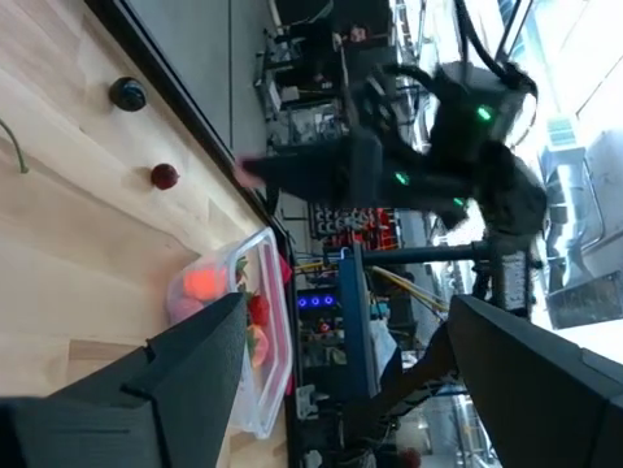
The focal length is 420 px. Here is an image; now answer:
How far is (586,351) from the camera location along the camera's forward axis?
73 millimetres

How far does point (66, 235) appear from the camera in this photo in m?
0.249

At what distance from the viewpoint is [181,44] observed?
2546mm

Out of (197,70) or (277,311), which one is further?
(197,70)

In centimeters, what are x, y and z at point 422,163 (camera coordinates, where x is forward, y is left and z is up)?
(34.9, -9.2, 5.9)

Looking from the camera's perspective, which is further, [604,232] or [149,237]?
[604,232]

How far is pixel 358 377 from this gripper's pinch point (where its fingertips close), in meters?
0.955

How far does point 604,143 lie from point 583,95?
0.502 meters

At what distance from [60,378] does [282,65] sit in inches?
172.52

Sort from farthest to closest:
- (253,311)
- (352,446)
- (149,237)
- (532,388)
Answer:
1. (352,446)
2. (253,311)
3. (149,237)
4. (532,388)

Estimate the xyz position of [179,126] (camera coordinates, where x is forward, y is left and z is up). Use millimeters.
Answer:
(432, 135, 110)

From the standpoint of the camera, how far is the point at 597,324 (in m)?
3.301

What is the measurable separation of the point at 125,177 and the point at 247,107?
3.587 metres

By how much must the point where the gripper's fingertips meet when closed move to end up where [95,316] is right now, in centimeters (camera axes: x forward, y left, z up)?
(15.6, 14.7, -3.2)

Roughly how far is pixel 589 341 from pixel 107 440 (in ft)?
13.570

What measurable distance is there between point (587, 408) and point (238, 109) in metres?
3.615

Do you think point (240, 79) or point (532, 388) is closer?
point (532, 388)

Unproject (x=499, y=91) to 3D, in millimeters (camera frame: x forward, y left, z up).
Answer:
(320, -143, 109)

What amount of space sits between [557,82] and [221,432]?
4.661 metres

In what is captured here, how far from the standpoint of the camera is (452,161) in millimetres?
349

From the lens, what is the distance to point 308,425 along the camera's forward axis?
28.45 inches

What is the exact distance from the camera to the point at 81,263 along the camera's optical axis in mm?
259

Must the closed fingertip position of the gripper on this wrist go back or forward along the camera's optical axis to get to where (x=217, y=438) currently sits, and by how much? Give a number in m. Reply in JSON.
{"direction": "back", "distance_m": 0.025}

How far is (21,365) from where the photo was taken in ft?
0.673

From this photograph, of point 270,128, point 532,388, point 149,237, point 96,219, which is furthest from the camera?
point 270,128

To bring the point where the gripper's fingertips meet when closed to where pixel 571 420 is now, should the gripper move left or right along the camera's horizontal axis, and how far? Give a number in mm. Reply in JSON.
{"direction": "right", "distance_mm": 30}

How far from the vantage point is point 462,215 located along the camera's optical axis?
1.214ft
